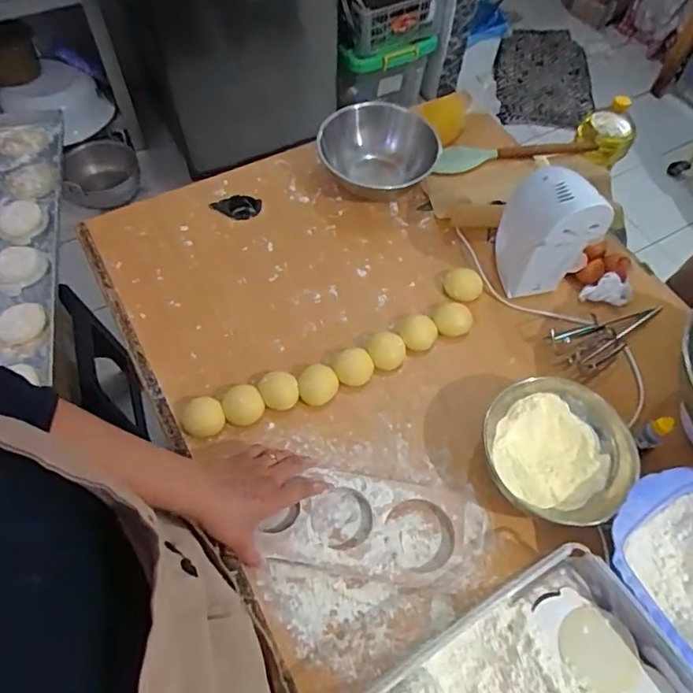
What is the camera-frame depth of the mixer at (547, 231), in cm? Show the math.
Edges: (594, 186), (502, 287)
Actual size across the line of sight ≈ 18.3 cm
Apparent size = √((594 − 502)² + (287 − 186)²) = 137 px
Focal length ≈ 550 px
Distance = focal length × actual size / apparent size = 550 × 18.3 / 137 = 73.5 cm
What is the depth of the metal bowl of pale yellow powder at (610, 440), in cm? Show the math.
Edges: (484, 451), (638, 452)
Actual size across the line of sight ≈ 18.0 cm
Apparent size = √((638 − 484)² + (452 − 451)²) = 154 px
Distance = focal length × actual size / apparent size = 550 × 18.0 / 154 = 64.3 cm
